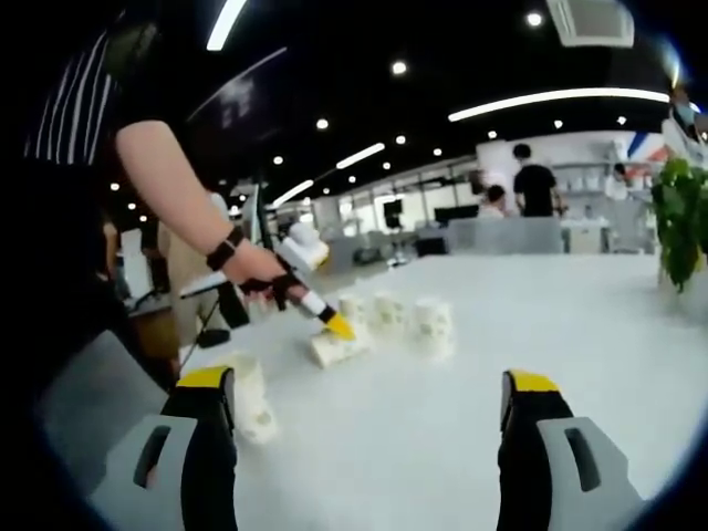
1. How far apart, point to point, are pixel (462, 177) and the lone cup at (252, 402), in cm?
593.0 cm.
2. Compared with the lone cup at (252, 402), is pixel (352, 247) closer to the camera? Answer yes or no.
No.
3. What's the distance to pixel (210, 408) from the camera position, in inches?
2.4 in.
